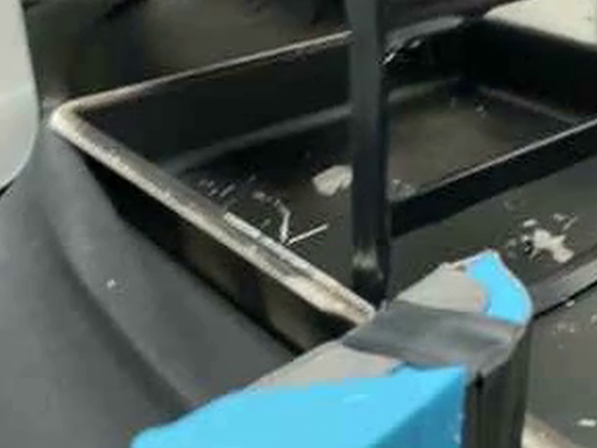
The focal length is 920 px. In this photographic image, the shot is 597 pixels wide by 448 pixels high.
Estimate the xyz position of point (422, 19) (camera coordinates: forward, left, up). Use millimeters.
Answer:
(254, -35, 57)

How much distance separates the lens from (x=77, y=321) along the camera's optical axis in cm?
35.6

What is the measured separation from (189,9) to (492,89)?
29.4 centimetres

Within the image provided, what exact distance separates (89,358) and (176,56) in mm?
346

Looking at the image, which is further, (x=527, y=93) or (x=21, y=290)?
(x=527, y=93)

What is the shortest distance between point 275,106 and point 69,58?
20.0cm

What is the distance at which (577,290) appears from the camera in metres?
0.358

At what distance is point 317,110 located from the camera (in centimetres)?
51.8

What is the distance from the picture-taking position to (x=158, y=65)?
62.7 cm

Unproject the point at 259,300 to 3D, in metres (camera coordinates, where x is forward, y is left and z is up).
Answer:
(0.335, 0.014, -0.027)

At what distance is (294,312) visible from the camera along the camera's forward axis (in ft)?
1.030

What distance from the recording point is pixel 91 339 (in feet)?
1.135

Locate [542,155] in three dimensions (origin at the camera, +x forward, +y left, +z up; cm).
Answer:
(32.1, -8.6, 2.4)

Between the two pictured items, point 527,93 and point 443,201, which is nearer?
point 443,201

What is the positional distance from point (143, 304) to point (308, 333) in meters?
0.070

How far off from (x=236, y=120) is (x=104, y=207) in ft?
0.392

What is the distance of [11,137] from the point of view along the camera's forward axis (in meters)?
0.442

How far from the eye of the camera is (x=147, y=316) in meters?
0.341

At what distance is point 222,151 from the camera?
48.5 centimetres

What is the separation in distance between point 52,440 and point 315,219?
161 millimetres
